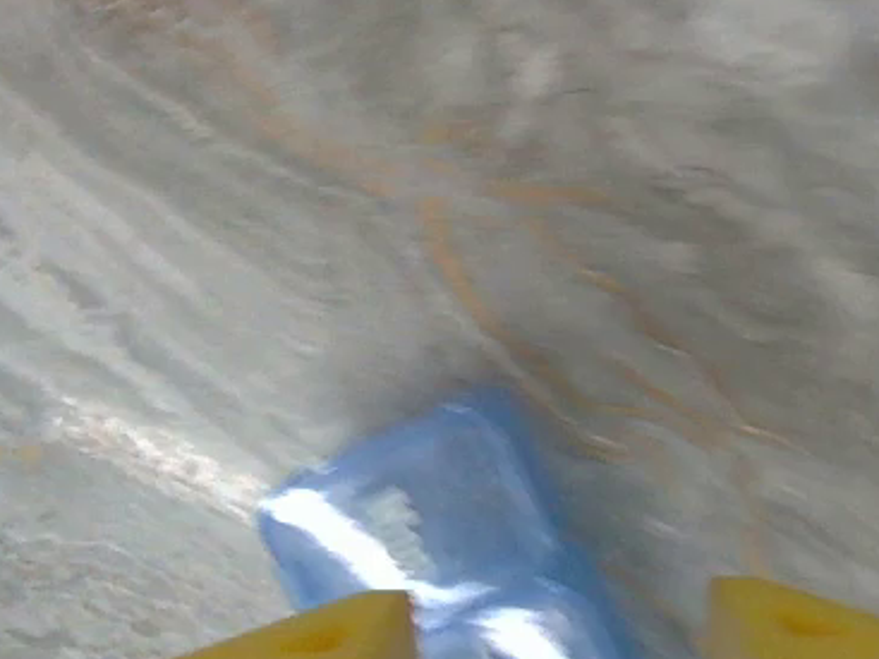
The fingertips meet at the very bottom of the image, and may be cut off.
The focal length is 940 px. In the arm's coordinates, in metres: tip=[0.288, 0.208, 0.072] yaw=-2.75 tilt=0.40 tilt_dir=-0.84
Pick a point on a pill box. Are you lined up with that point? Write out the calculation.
Pill box: at (465, 597)
Going straight down, the gripper lands at: (612, 466)
Offset right in the picture ≈ -0.020 m
Offset up in the picture ≈ -0.015 m
Picture right, in the arm's axes = (cos(yaw), sin(yaw)) = (cos(-2.75), sin(-2.75)) = (-0.924, -0.382)
Picture up, in the arm's axes = (-sin(yaw), cos(yaw)) = (0.382, -0.924)
Move = offset right × picture right + offset up × picture up = -0.020 × (-0.924, -0.382) + (-0.015) × (0.382, -0.924) = (0.013, 0.022) m
Target = tip + move = (0.288, 0.208) + (0.013, 0.022) = (0.301, 0.230) m
Distance to move = √(0.013² + 0.022²) = 0.026 m
Lined up (within 0.02 m)? 0.026 ≥ 0.02, so no
